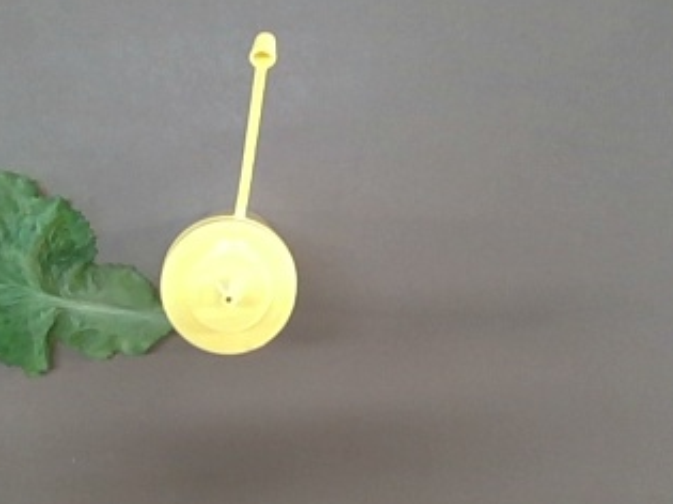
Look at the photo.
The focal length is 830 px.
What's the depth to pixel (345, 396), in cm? 55
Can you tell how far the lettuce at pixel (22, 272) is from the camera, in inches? 20
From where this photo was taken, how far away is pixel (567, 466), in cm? 57
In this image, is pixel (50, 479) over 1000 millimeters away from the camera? No
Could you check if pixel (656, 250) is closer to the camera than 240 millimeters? No
